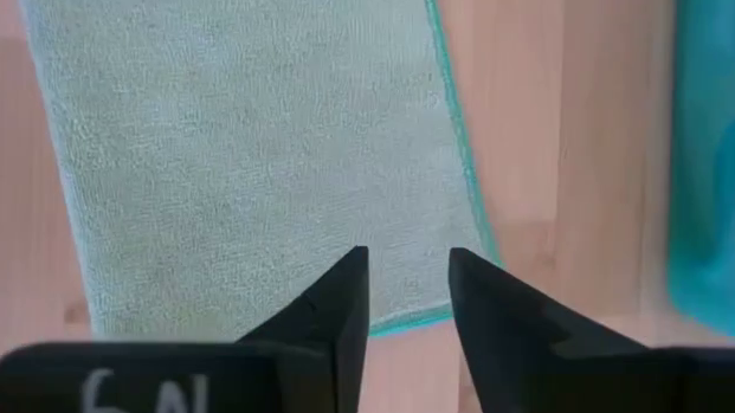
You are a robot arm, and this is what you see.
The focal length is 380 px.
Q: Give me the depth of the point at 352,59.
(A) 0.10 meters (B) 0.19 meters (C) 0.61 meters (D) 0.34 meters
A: (B) 0.19 meters
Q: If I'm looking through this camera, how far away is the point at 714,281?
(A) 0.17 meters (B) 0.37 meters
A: (A) 0.17 meters
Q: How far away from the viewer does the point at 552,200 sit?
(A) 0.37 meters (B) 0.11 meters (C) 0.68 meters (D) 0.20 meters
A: (D) 0.20 meters
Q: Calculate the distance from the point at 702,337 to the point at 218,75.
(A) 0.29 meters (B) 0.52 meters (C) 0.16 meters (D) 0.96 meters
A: (A) 0.29 meters
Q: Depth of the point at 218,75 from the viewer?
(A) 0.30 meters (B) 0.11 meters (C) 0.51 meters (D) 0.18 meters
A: (D) 0.18 meters
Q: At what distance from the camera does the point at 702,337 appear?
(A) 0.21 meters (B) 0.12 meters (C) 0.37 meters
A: (A) 0.21 meters
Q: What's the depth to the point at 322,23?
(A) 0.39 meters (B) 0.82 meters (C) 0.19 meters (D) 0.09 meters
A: (C) 0.19 meters
